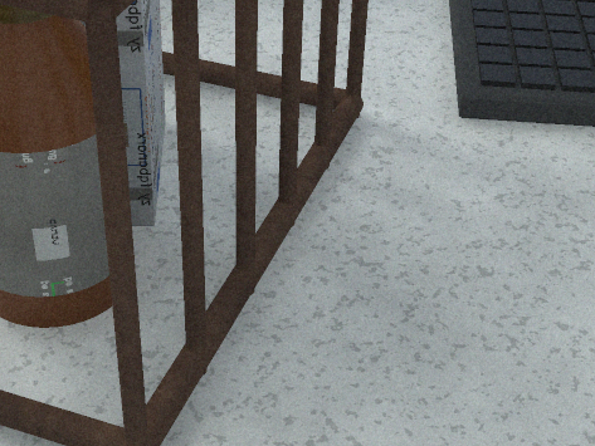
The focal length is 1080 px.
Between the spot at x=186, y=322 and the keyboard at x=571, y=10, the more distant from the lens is the keyboard at x=571, y=10.
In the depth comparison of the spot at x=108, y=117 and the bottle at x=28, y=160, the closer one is the spot at x=108, y=117.
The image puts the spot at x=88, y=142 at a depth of 36 centimeters.
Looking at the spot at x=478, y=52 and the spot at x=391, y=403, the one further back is the spot at x=478, y=52.
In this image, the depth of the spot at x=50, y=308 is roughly 39 centimeters.
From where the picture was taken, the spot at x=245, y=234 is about 39 centimeters away.
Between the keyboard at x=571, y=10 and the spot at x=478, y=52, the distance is 7 centimeters.
